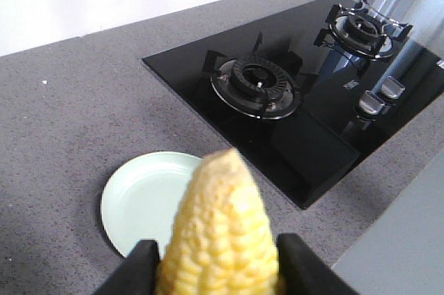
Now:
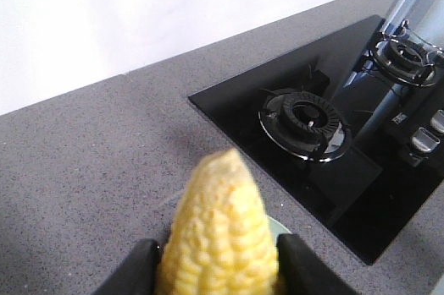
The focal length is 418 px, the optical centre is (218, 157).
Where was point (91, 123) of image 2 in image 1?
[44, 78]
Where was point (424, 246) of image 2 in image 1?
[360, 196]
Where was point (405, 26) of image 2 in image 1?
[364, 1]
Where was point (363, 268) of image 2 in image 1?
[297, 212]
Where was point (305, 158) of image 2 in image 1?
[253, 116]
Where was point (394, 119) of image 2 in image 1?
[345, 85]
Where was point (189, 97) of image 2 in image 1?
[143, 59]
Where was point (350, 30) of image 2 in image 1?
[312, 6]
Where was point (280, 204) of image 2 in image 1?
hidden
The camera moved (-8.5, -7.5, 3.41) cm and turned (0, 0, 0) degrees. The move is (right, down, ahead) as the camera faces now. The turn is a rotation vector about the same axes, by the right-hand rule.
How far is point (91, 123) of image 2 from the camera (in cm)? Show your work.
In image 1: (44, 78)
Lens distortion: small
Without the rotation = (44, 78) rotated by (0, 0, 0) degrees = (44, 78)
Disparity in x = 44 - 91 = -47 px
Pixels from centre = 44 - 218 = -174 px
Depth = (focal length * move right - pixels from centre * move ahead) / disparity = (418 * (-8.5) - (-174) * 3.41) / (-47) = (-3553 - (-593.34)) / (-47) = -2959.66 / (-47) = 63.0 cm
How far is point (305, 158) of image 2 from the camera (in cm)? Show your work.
In image 1: (253, 116)
Lens distortion: small
Without the rotation = (253, 116) rotated by (0, 0, 0) degrees = (253, 116)
Disparity in x = 253 - 305 = -52 px
Pixels from centre = 253 - 218 = 35 px
Depth = (focal length * move right - pixels from centre * move ahead) / disparity = (418 * (-8.5) - 35 * 3.41) / (-52) = (-3553 - 119.35) / (-52) = -3672.35 / (-52) = 70.6 cm
